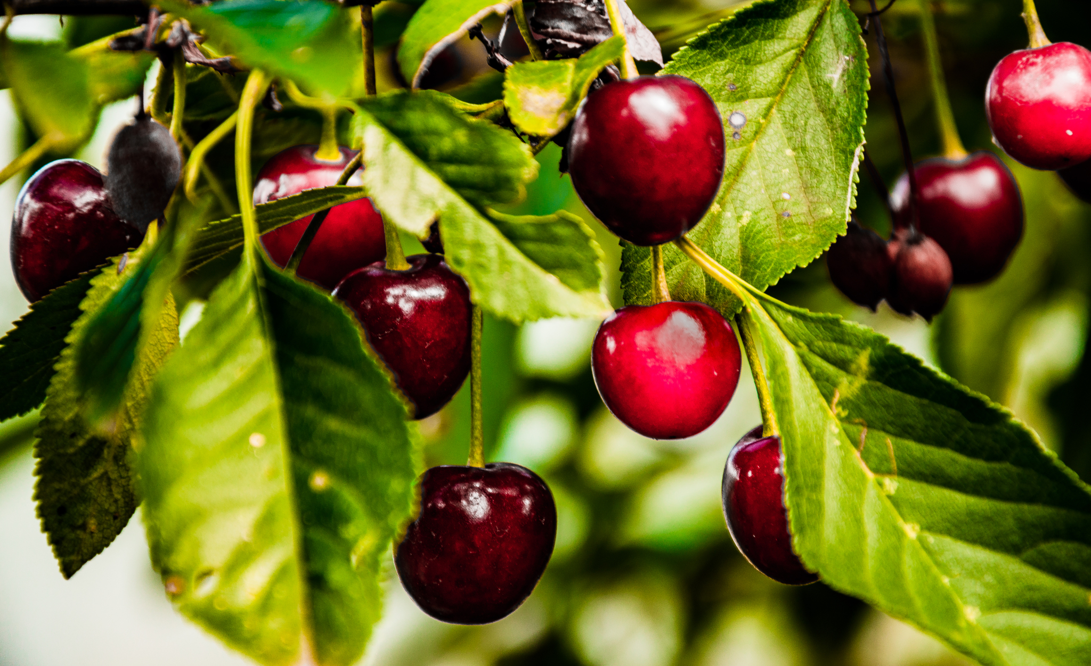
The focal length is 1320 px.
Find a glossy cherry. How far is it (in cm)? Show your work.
Location: (648, 157)
Edge pixels: (642, 244), (654, 76)
Size in the image = sqrt((654 - 642)**2 + (244 - 76)**2) = 168 px
True size ~ 2.1 cm
Distance = focal length * true size / size in the image = 1320 * 2.1 / 168 = 16.5 cm
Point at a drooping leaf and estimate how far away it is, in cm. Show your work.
Location: (86, 451)
Edge pixels: (66, 576), (145, 245)
Size in the image = sqrt((145 - 66)**2 + (576 - 245)**2) = 340 px
True size ~ 4.6 cm
Distance = focal length * true size / size in the image = 1320 * 4.6 / 340 = 17.9 cm
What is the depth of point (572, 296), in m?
0.15
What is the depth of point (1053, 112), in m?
0.21
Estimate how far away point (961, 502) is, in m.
0.17
